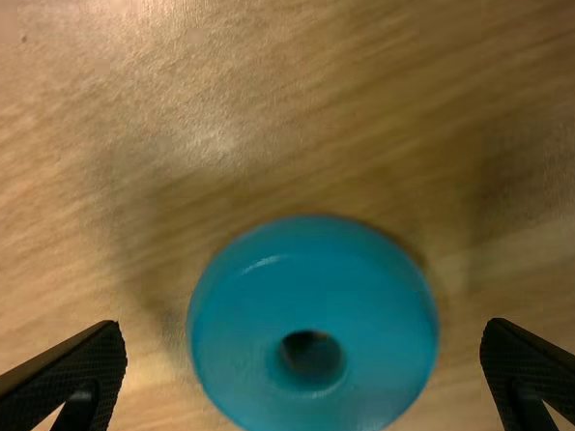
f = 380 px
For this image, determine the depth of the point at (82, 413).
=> 2.7 inches from the camera.
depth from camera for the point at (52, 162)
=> It's about 3.8 inches away.
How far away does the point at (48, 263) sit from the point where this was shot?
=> Maybe 4.2 inches.
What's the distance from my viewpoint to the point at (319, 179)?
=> 3.7 inches or so.
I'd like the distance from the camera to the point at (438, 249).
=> The camera is 3.9 inches from the point at (438, 249).
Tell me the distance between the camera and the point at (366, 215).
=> About 3.8 inches from the camera.
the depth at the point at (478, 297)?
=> Depth: 4.1 inches.
